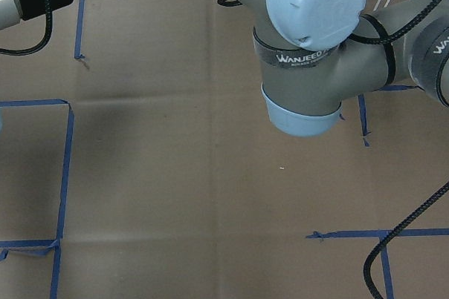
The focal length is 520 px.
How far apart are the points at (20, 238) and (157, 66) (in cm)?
35.8
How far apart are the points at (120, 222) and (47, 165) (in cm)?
15.7
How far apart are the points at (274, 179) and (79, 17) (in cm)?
46.7
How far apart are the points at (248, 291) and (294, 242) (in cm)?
9.9
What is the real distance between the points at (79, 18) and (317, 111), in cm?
59.9
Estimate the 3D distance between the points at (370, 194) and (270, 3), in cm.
48.8
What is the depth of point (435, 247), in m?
0.766
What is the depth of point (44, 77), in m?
0.915
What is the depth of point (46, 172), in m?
0.840
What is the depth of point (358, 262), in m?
0.761
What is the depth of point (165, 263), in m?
0.774
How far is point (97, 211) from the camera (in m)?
0.811
